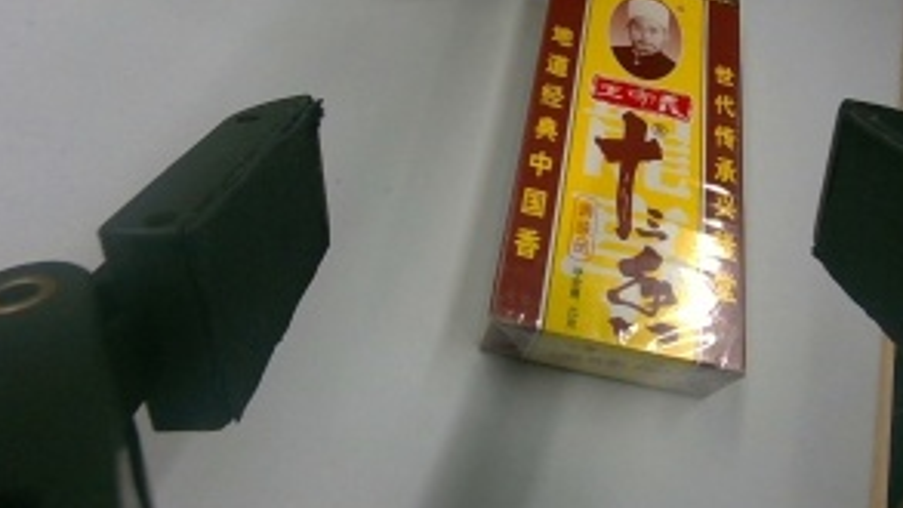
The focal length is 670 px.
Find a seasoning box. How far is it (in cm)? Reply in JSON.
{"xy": [617, 284], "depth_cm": 15.1}
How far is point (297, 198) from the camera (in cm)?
9.2
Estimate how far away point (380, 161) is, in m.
0.183
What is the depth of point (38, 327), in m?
0.061
